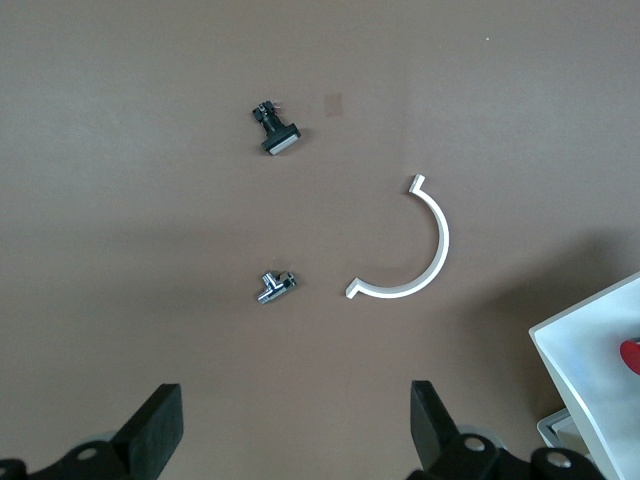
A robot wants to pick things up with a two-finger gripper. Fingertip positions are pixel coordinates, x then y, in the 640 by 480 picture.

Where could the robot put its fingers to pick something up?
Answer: [[424, 260], [442, 271]]

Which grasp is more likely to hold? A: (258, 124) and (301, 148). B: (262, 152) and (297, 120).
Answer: B

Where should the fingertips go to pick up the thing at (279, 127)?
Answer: [[258, 137], [288, 115]]

